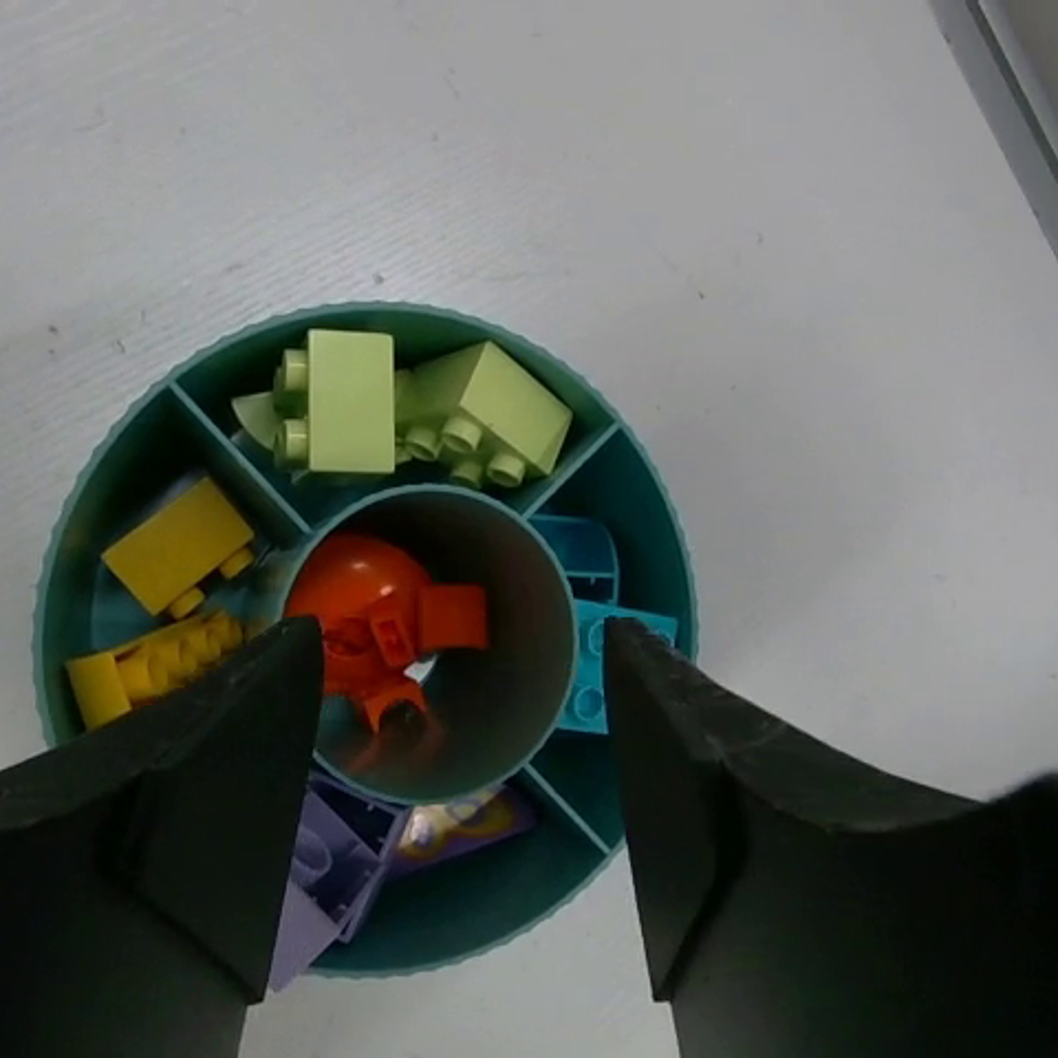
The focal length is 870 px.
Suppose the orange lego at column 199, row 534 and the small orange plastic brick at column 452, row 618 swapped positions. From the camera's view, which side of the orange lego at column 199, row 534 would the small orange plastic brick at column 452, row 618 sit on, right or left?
left

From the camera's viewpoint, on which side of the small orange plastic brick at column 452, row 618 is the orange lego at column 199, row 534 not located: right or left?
right

